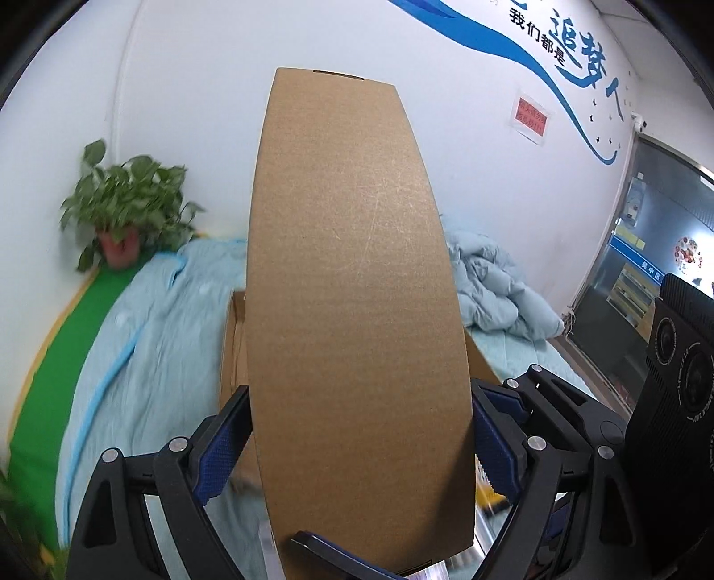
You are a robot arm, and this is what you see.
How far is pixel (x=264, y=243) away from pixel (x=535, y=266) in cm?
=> 173.8 cm
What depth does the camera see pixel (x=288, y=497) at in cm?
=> 7.1 cm
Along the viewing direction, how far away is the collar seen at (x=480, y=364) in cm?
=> can't see any collar
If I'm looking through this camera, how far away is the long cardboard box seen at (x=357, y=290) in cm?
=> 9.4 cm
